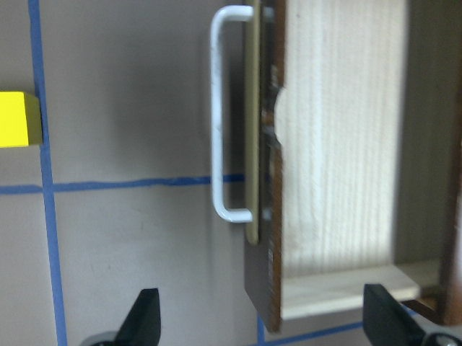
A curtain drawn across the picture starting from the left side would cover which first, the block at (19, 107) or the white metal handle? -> the block
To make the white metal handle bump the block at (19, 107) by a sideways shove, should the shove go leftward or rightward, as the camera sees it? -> leftward
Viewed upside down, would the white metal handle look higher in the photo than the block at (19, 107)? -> no
